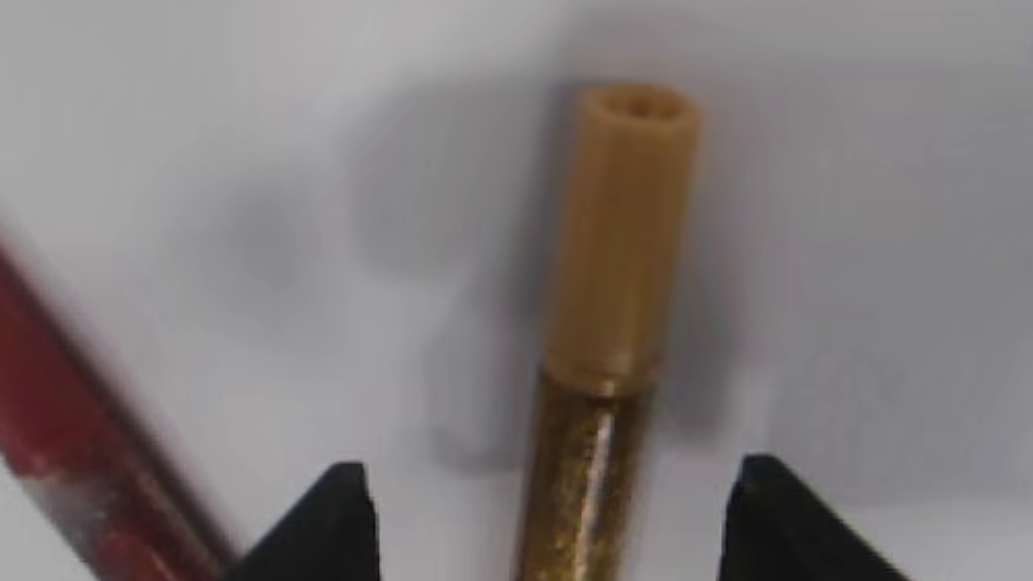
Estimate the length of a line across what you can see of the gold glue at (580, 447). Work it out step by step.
True size: about 1.3 cm
Edge pixels: (532, 440), (642, 458)
Size in the image = sqrt((642 - 532)^2 + (458 - 440)^2) = 111 px
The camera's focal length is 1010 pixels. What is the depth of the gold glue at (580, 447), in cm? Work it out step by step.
Distance from the camera = focal length * true size / size in the image = 1010 * 1.3 / 111 = 11.8 cm
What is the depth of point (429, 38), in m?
0.111
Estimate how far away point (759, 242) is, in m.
0.116
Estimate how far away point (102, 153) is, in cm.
12.5
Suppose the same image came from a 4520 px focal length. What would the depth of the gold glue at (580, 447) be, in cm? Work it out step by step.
Distance from the camera = focal length * true size / size in the image = 4520 * 1.3 / 111 = 52.9 cm
